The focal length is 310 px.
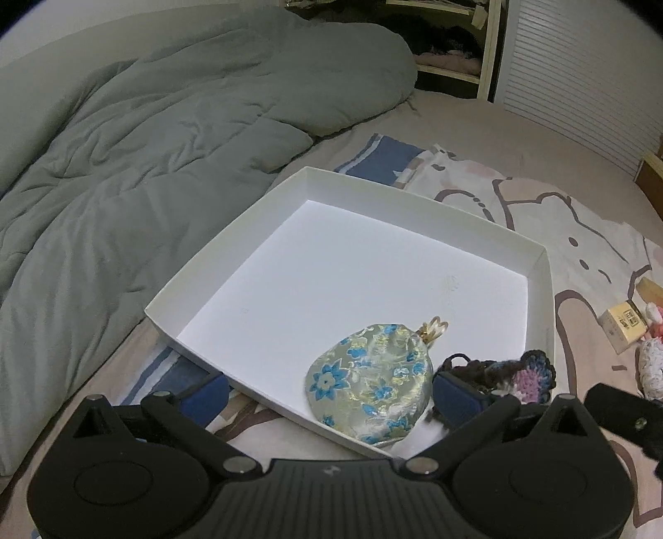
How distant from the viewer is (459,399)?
113mm

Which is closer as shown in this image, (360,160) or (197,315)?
(197,315)

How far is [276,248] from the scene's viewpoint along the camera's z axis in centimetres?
34.1

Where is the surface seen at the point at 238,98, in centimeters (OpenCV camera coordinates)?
(-14.6, -32.5, 39.8)

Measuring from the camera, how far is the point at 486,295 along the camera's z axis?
29.9 cm

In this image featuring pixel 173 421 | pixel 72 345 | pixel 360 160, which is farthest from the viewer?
pixel 360 160

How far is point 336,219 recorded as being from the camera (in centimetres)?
37.6

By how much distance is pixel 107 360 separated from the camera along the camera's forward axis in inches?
10.36

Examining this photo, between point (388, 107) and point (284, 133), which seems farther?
point (388, 107)

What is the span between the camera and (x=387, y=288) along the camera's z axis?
0.303m

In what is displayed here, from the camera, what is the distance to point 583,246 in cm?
35.5

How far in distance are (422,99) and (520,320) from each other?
0.844 metres

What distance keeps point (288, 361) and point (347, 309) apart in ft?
0.246

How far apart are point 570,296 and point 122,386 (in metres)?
0.507

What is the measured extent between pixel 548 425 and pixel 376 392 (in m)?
0.142

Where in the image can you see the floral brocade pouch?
(369, 397)

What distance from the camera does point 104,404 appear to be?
7.6cm

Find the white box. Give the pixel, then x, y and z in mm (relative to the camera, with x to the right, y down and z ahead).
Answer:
[539,290], at (222, -14, 277)

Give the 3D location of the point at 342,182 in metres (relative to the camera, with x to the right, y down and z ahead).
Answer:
(0.015, -0.150, 0.363)
